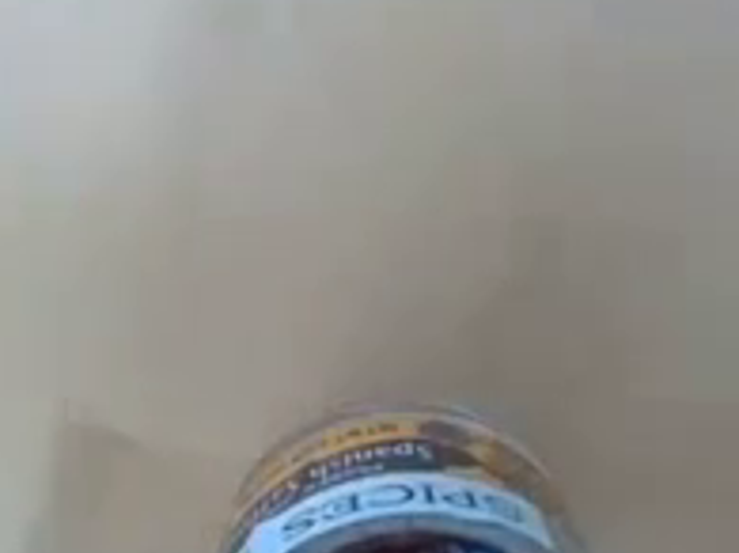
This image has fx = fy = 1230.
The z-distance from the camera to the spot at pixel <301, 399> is 165 mm.
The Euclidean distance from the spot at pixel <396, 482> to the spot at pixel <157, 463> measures 65 mm.
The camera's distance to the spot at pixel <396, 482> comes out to 111 mm.
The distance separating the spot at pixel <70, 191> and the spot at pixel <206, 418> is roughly 35 mm.
